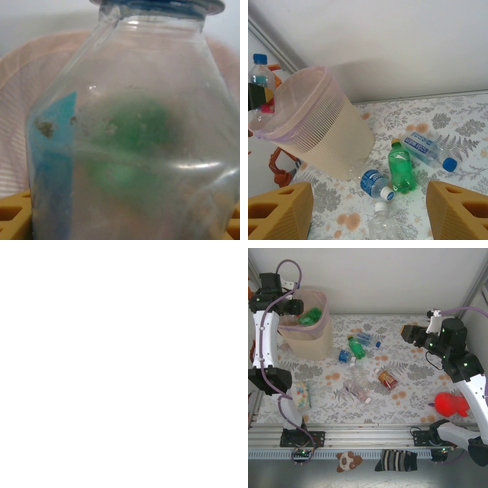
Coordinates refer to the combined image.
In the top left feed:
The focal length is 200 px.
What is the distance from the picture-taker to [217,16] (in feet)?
1.385

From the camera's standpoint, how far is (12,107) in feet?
0.661

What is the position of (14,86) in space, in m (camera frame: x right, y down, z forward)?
(-0.108, -0.035, 0.195)

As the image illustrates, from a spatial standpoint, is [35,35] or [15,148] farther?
[35,35]

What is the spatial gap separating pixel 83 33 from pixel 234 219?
0.634 feet

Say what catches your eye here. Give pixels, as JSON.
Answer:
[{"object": "clear bottle", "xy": [139, 140]}]

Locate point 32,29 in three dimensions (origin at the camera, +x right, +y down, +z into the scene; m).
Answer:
(-0.179, -0.186, 0.391)

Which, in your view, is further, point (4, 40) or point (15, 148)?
point (4, 40)

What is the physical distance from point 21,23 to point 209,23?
1.291ft

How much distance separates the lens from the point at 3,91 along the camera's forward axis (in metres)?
0.184

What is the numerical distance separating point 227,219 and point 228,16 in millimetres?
484

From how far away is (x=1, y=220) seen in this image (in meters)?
0.070

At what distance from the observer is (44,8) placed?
1.159ft

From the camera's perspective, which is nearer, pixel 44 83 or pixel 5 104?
pixel 5 104

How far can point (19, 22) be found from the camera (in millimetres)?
371

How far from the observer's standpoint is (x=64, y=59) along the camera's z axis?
8.26 inches

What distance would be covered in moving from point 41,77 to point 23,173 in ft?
0.389
